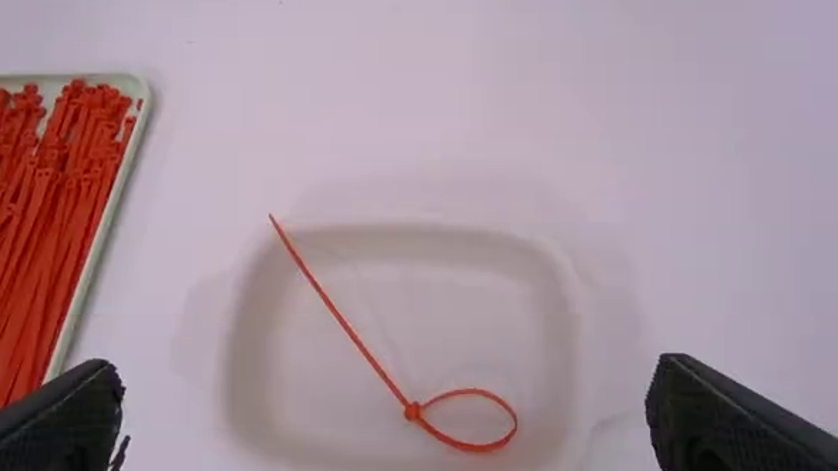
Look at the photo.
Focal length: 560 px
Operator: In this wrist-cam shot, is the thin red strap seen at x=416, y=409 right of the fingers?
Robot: yes
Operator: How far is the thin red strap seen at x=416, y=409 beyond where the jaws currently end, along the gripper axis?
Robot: about 14.8cm
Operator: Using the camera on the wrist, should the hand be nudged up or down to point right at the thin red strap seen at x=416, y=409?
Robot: down
